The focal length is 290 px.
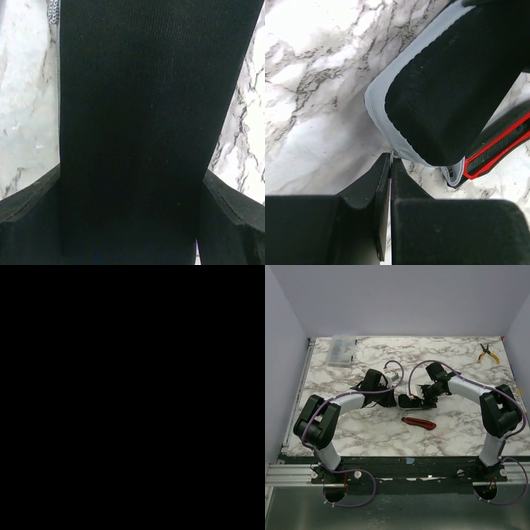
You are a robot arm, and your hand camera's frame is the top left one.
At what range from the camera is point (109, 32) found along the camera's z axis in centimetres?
9.4

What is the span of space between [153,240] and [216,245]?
0.034 meters

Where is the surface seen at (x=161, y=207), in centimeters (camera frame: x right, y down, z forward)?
(1.2, 3.0, 11.7)

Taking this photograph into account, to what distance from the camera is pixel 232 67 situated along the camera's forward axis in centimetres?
9.9

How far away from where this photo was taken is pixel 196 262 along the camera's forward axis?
0.203 meters

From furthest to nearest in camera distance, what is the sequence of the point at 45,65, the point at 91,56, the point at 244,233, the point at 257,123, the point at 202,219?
1. the point at 257,123
2. the point at 45,65
3. the point at 202,219
4. the point at 91,56
5. the point at 244,233

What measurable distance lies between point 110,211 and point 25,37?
9.3 centimetres

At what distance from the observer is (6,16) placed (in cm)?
13.9

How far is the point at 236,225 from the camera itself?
0.074 m

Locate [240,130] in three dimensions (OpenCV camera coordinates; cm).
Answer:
(6.6, -0.1, 17.5)

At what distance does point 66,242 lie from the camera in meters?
0.125

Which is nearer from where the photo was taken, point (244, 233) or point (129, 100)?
point (244, 233)

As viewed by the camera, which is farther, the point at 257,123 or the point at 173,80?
the point at 257,123

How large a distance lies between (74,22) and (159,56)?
29 millimetres

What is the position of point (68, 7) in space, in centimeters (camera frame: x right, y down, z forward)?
(-2.0, -3.9, 9.2)

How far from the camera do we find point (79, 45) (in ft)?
0.314

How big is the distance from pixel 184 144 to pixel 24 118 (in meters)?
0.090

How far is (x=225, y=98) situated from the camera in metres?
0.103

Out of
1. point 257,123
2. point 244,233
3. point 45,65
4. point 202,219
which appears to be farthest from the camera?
point 257,123

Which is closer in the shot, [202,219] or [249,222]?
[249,222]

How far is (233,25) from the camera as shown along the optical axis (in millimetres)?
93

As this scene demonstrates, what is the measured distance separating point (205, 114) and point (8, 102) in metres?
0.102

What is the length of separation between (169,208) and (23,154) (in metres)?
0.088
